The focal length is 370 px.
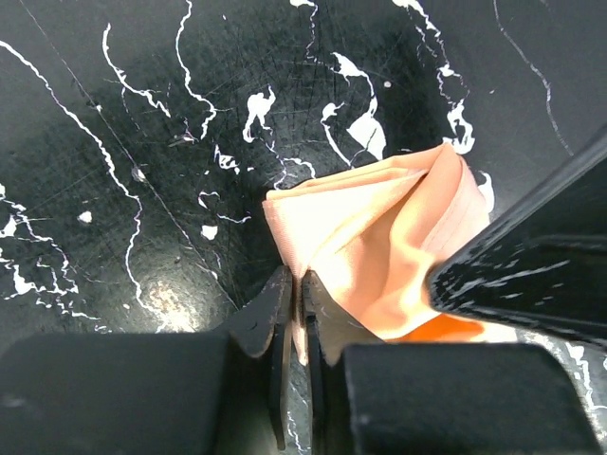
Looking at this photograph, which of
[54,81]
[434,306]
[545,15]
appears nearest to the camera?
[434,306]

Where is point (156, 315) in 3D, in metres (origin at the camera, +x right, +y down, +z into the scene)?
(-0.063, 0.035, 0.155)

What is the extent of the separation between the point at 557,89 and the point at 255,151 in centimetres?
14.4

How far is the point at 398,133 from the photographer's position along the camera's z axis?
0.533 feet

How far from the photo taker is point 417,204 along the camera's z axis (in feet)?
0.449

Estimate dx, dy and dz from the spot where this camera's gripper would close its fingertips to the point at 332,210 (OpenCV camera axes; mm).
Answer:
(12, -27, -8)

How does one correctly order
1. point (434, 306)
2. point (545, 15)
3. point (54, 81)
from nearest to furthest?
1. point (434, 306)
2. point (54, 81)
3. point (545, 15)

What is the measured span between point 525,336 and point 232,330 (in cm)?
15.9

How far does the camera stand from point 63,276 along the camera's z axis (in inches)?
5.82

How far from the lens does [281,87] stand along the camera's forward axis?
0.153 metres

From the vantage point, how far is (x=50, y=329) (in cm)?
14.9

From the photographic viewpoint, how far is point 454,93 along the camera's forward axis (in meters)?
0.164

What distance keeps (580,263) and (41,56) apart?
0.623ft

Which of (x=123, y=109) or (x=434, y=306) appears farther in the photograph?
(x=123, y=109)

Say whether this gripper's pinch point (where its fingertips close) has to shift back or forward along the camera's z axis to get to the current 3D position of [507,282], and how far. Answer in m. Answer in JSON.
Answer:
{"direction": "back", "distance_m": 0.047}

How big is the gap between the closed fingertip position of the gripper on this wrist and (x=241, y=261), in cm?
2.7

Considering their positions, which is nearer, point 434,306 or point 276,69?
point 434,306

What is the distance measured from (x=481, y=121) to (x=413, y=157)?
0.043 meters

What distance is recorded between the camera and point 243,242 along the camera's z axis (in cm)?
15.7

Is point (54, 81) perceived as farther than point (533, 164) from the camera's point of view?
No

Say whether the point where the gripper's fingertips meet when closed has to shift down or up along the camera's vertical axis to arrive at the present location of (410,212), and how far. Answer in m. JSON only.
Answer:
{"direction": "up", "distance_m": 0.026}

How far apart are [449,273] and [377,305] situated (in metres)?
0.033

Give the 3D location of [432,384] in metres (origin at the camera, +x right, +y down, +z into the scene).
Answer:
(0.011, 0.013, 0.032)

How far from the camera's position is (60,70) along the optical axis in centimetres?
14.0

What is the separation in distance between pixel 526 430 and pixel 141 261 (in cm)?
14.9

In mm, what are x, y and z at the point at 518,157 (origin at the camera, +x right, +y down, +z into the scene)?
(100, -34, 172)

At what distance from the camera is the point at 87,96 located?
14.3 centimetres
